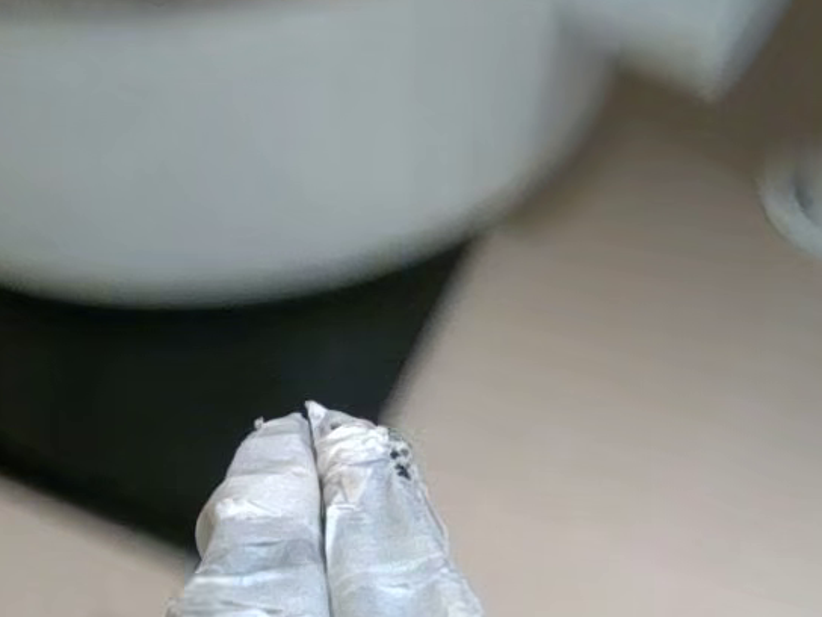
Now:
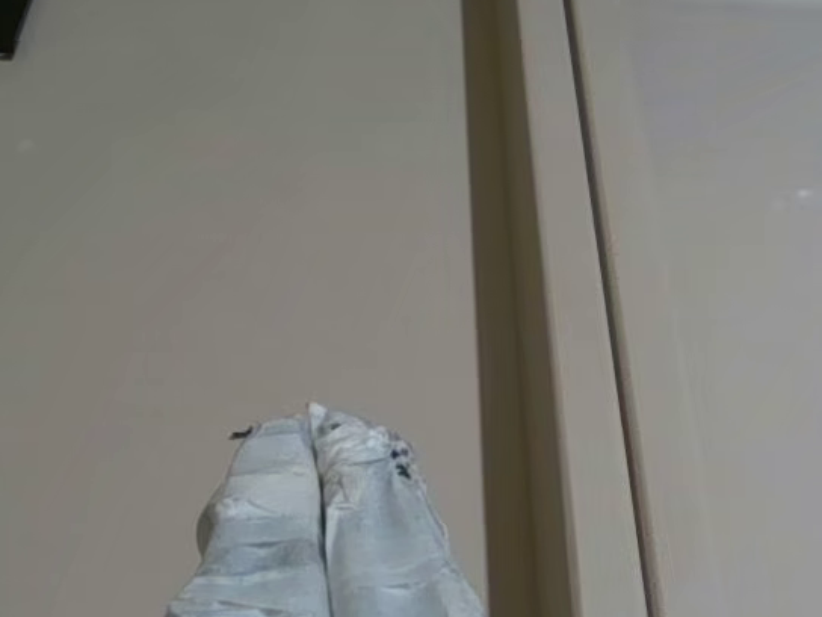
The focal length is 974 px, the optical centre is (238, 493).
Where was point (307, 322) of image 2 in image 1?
out of view
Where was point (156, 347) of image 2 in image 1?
out of view
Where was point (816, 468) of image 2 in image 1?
out of view
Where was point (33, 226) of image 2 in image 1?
out of view
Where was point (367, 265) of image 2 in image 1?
out of view
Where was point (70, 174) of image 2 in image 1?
out of view
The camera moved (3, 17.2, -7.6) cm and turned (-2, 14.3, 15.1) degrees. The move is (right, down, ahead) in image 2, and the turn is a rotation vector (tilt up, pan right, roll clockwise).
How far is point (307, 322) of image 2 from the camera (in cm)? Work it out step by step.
In image 1: out of view, so can't triangulate
Estimated depth: about 25.9 cm
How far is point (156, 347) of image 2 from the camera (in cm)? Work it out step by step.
In image 1: out of view, so can't triangulate
Estimated depth: about 25.6 cm
